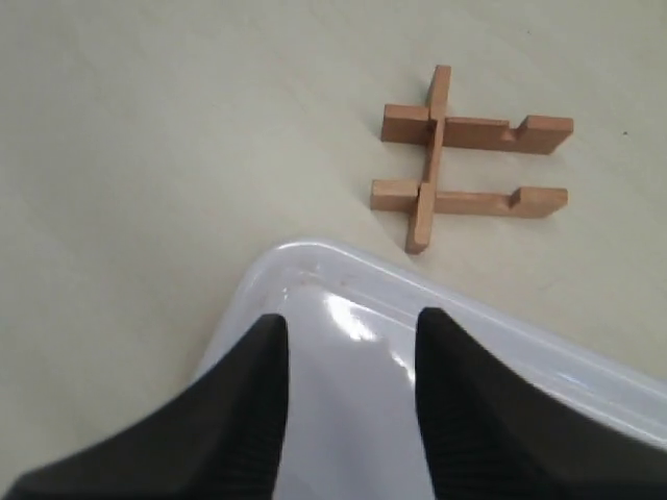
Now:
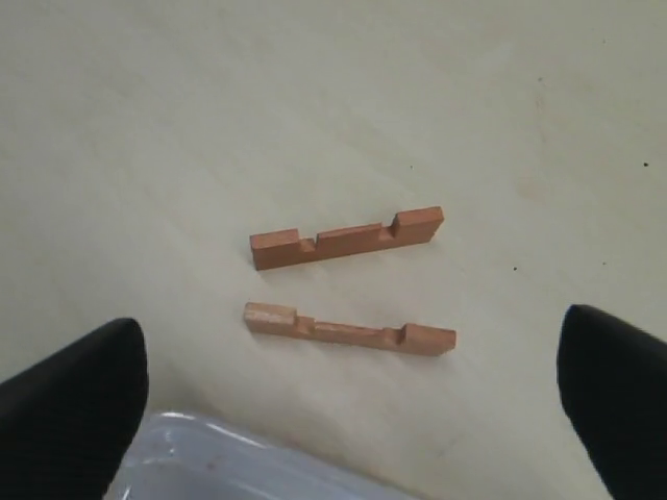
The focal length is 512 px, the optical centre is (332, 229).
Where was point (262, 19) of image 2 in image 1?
out of view
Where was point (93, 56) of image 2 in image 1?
out of view
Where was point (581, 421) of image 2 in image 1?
on the gripper
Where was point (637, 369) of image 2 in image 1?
on the gripper
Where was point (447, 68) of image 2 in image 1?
out of view
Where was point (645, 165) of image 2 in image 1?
out of view
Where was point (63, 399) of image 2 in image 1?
on the gripper
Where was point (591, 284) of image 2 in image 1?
out of view
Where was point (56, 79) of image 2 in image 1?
out of view
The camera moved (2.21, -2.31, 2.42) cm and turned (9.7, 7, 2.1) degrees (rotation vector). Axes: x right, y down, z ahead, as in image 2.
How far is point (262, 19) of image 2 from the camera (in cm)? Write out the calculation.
Same point in image 1: out of view, so can't triangulate
Estimated depth ~ 26.7 cm
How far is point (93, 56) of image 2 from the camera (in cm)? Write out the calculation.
Same point in image 1: out of view, so can't triangulate
Estimated depth ~ 24.8 cm
